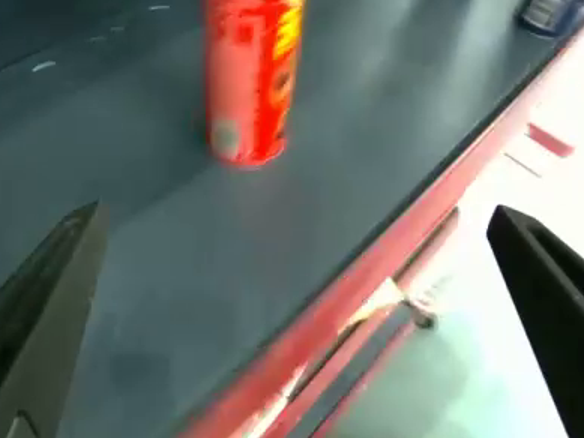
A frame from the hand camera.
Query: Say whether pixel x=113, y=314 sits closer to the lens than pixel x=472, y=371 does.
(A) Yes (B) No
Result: A
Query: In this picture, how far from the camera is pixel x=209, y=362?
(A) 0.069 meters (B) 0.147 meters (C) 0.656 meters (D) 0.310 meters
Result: D
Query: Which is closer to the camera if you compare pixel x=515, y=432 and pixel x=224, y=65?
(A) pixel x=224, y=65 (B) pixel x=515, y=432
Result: A
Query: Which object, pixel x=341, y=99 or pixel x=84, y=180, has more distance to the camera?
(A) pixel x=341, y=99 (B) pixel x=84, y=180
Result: A
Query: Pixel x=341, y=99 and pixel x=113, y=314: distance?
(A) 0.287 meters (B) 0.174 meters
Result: A
